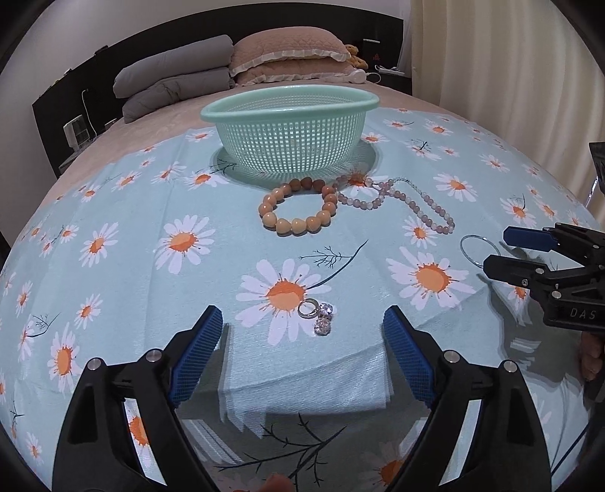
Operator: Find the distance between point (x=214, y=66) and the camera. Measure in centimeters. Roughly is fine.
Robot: approximately 84 centimeters
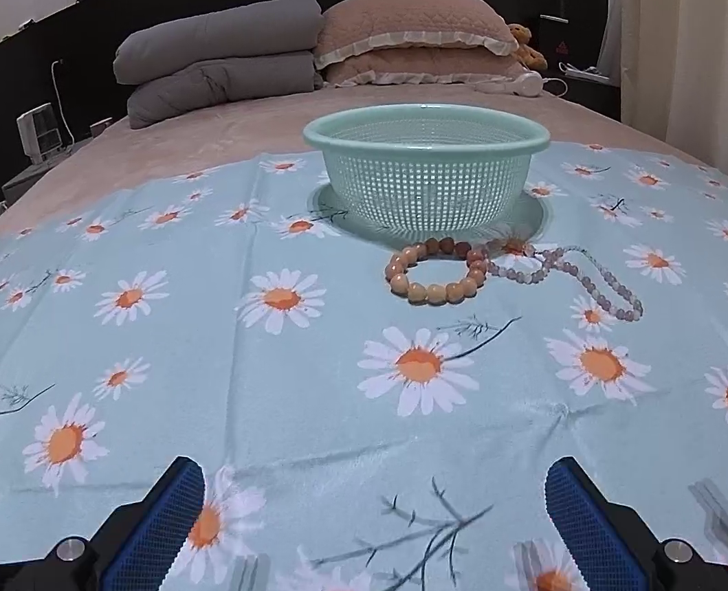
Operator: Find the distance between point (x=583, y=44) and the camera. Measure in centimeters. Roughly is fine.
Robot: approximately 150 centimeters
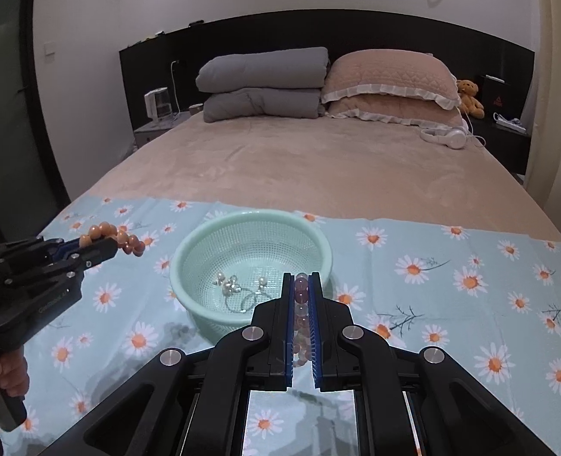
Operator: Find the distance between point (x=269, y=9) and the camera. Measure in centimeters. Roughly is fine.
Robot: approximately 121 centimeters
